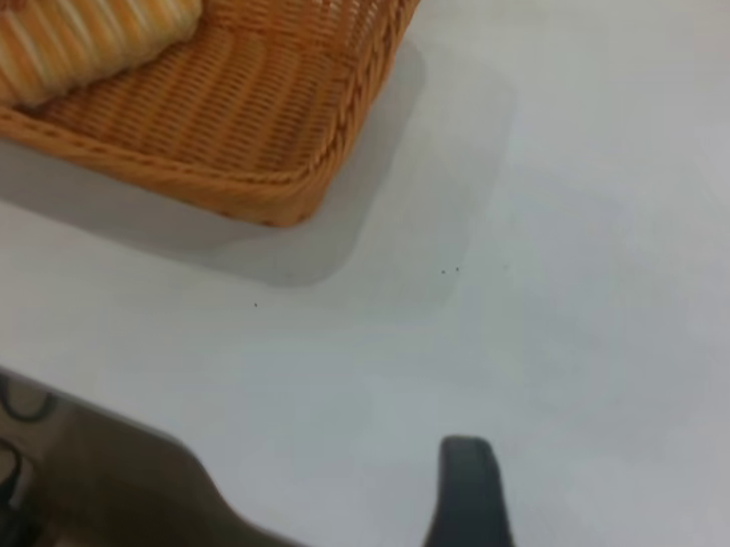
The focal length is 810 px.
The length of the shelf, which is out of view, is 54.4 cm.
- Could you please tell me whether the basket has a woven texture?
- Yes, it does.
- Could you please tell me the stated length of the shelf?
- 54.4 cm
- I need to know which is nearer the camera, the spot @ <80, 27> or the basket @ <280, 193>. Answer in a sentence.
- Between the spot @ <80, 27> and the basket @ <280, 193>, the one closer to the camera is the basket.
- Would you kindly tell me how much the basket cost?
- The photo can't show its price.
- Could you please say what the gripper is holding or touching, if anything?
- The gripper doesn't appear to be holding or touching anything.
